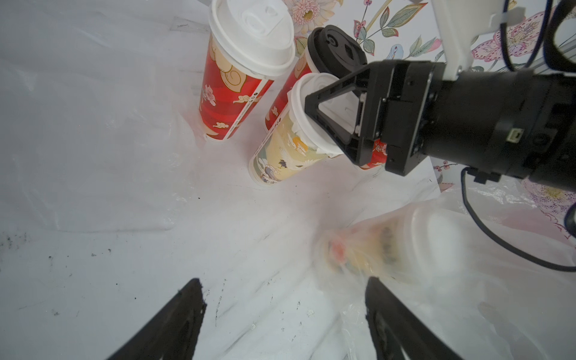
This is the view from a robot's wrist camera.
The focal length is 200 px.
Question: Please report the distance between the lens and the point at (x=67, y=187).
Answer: approximately 8.5 inches

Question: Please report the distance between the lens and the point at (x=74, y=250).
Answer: approximately 8.0 inches

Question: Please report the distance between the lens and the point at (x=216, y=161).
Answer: approximately 12.2 inches

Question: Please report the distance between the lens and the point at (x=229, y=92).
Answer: approximately 8.7 inches

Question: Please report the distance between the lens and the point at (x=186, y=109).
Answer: approximately 12.3 inches

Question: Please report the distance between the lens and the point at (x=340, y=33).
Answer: approximately 10.4 inches

